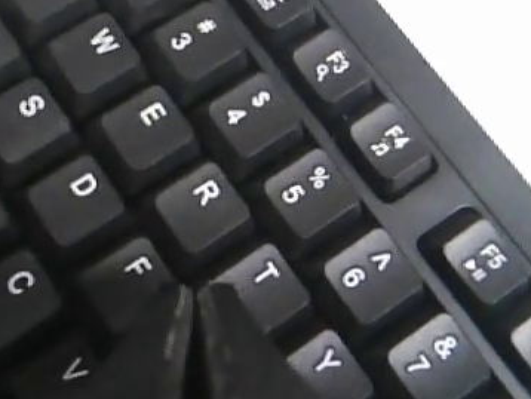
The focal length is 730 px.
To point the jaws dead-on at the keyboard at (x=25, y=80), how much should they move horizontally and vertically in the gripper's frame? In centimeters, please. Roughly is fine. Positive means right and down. (-3, -4)
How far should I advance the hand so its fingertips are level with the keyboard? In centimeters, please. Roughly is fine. 4
